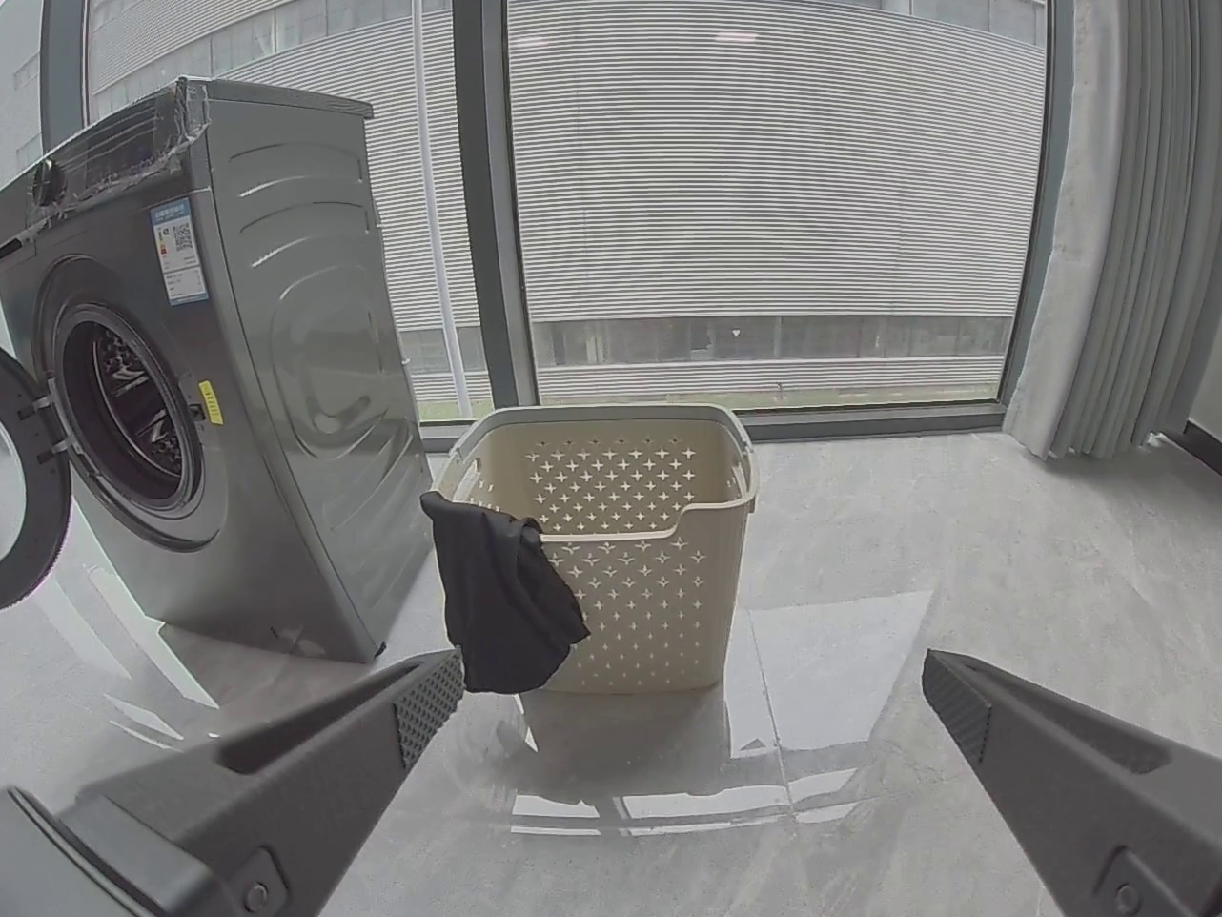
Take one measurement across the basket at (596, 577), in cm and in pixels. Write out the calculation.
True span ~ 41.7 cm
Opposite edges: (596, 407), (596, 692)
Span in the image = 692 - 407 = 285 px
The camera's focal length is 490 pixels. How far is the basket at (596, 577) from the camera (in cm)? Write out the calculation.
Distance from the camera = focal length * true span / span in the image = 490 * 41.7 / 285 = 71.7 cm
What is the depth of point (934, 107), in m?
1.060
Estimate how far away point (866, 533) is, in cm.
98.2
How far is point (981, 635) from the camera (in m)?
0.718
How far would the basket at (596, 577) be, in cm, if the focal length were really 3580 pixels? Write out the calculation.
Distance from the camera = focal length * true span / span in the image = 3580 * 41.7 / 285 = 523.8 cm
